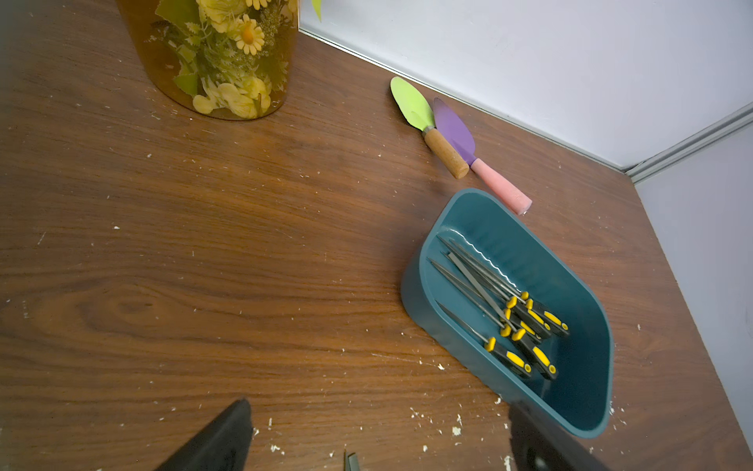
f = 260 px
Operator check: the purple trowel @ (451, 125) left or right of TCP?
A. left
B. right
B. right

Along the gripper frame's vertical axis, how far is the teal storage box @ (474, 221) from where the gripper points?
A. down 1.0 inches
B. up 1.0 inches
A. down 1.0 inches

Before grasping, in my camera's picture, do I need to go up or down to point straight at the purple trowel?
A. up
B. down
A. up

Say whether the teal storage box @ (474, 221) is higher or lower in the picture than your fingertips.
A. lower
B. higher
B. higher

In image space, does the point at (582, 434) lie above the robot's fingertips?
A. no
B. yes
A. no

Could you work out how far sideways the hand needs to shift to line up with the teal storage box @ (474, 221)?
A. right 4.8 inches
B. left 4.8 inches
A. right 4.8 inches

